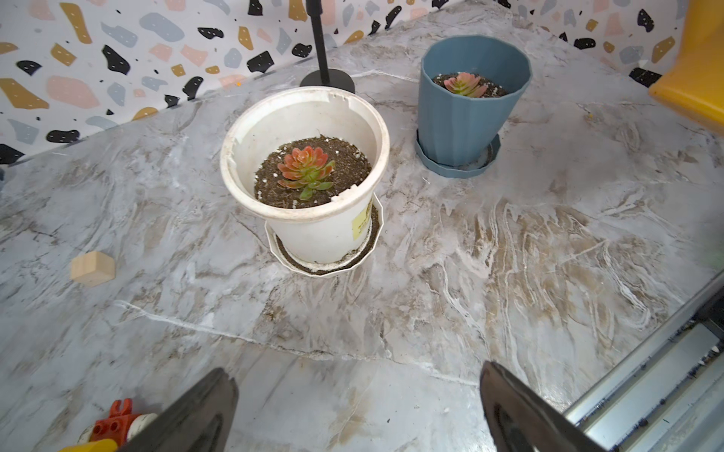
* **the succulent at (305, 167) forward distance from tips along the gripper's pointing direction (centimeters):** 21.1
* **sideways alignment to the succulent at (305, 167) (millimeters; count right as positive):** -56
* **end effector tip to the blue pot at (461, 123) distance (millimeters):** 319
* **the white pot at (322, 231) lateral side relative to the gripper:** left
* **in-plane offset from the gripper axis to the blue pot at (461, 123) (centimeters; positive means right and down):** (13.2, -6.3)
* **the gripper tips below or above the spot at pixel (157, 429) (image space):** above
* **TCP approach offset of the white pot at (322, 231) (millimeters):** 170
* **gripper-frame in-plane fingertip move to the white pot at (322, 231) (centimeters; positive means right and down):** (-3.5, 2.5)
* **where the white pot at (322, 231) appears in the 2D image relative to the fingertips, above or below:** above
